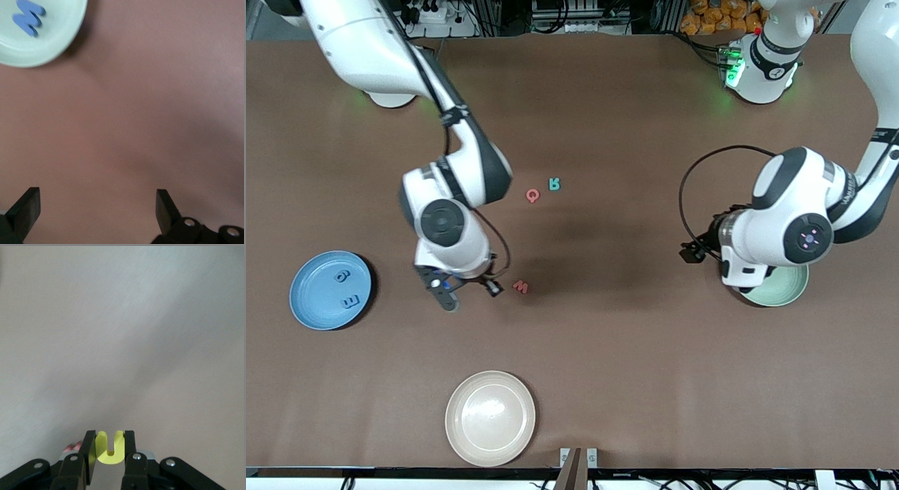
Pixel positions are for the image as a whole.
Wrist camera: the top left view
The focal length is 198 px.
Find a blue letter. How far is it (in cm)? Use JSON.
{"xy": [28, 17], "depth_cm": 24.5}
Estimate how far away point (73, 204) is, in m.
0.444
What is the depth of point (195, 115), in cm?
29.3
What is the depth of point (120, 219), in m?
0.449
